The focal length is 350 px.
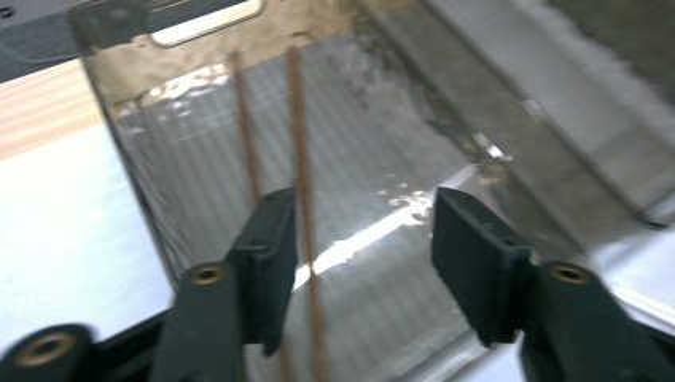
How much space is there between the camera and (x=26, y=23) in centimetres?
123.1

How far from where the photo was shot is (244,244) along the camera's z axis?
73 millimetres

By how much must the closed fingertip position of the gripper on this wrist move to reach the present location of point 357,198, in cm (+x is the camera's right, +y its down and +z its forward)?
(0.4, -0.3, 11.8)

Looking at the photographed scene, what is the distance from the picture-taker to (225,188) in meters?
0.229

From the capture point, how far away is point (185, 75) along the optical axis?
0.268m

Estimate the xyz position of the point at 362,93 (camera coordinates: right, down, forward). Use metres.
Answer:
(0.019, -0.073, 0.259)

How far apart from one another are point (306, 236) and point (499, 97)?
139 mm

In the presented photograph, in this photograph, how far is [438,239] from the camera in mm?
98

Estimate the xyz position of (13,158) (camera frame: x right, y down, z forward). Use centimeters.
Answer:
(-22.3, -2.2, 23.6)

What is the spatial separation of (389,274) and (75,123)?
261 millimetres

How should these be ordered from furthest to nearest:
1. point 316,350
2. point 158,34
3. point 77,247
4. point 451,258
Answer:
1. point 158,34
2. point 77,247
3. point 316,350
4. point 451,258

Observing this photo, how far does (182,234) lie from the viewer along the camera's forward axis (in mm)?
196

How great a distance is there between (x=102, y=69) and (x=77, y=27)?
24 mm

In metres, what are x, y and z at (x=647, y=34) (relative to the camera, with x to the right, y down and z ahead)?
(0.223, -0.113, 0.248)

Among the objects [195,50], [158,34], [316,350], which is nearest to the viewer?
[316,350]

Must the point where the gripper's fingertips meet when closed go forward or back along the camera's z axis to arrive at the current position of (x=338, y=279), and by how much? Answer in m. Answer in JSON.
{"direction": "forward", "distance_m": 0.095}

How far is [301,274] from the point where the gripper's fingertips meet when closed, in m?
0.108

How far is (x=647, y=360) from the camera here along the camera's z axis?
4.7 centimetres

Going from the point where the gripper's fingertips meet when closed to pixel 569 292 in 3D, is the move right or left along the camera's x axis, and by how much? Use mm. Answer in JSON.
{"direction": "right", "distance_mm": 32}

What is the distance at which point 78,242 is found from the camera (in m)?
0.213

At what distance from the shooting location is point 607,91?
11.04 inches

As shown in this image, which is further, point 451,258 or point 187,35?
point 187,35

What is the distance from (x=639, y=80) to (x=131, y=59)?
14.72 inches

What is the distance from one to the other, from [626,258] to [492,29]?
0.211 metres

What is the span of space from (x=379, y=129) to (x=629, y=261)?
0.187m

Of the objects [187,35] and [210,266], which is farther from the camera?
[187,35]

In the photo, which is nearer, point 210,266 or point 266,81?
point 210,266
